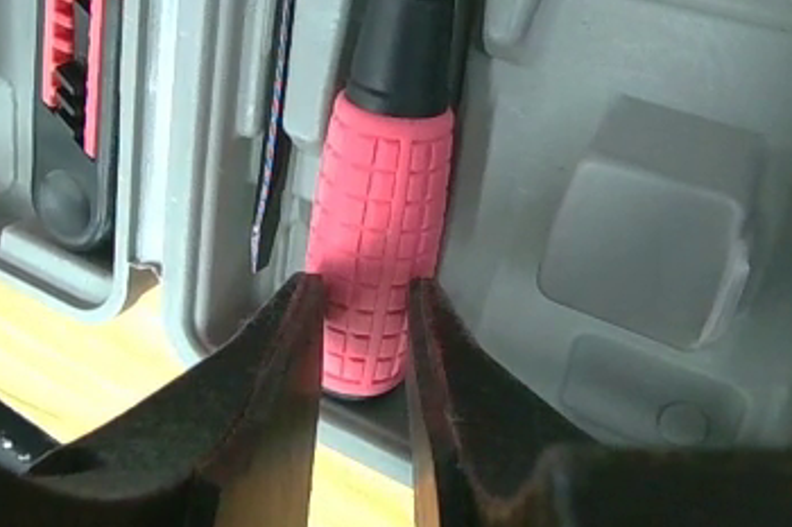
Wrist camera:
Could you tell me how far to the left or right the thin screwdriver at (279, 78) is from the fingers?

14 millimeters left, more or less.

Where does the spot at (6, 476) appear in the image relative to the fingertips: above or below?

In the image, the spot at (6, 476) is below the fingertips.

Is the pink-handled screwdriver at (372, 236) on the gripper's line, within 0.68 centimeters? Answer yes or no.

no

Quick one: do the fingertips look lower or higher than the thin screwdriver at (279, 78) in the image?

The fingertips are lower in the image.

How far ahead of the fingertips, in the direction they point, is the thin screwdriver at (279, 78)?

24 millimeters ahead.

